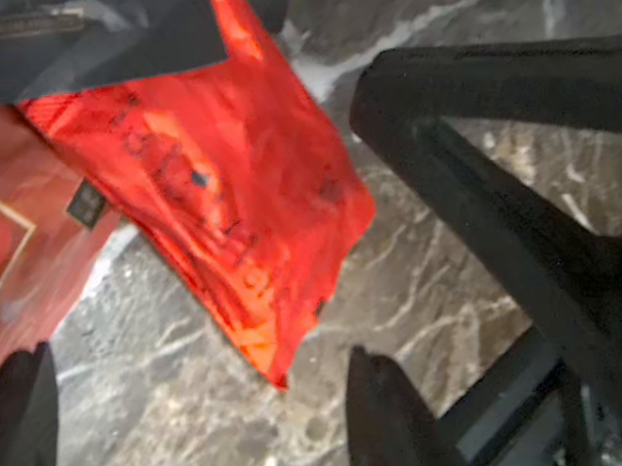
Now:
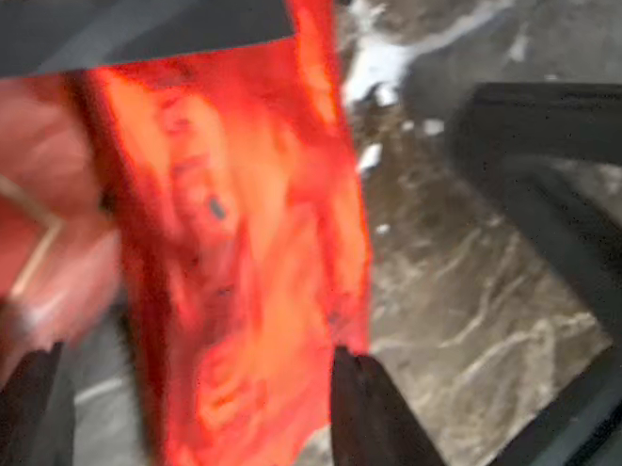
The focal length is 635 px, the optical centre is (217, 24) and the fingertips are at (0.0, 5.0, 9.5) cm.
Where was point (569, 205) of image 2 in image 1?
[472, 166]
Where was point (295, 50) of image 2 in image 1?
[233, 71]
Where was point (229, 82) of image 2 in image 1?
[179, 99]
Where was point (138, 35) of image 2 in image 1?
[98, 65]
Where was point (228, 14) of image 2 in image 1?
[173, 44]
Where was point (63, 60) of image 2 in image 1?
[37, 89]
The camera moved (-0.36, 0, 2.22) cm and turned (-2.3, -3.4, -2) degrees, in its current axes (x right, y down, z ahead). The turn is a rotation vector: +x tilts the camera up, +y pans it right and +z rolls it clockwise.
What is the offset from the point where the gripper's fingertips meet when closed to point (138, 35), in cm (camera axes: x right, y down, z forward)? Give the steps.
Match in image 1: (98, 65)
Lens distortion: small
Corrected for the turn = (98, 65) rotated by (2.3, 3.4, 2) degrees = (136, 36)
Parallax in x = 136 − 138 = -2 px, too small to triangulate
Estimated depth ≈ 10.0 cm
Right of the camera = (x − centre x) × depth / focal length = (138 − 217) × 10.0 / 635 = -1.2 cm
Down from the camera = (y − centre y) × depth / focal length = (35 − 24) × 10.0 / 635 = 0.2 cm
Offset = (right, down, depth) − fingertips = (-1.2, 0.2, 10.0) − (0.0, 5.0, 9.5) = (-1.2, -4.8, 0.5) cm
Would closing now pinch that exact spot? no
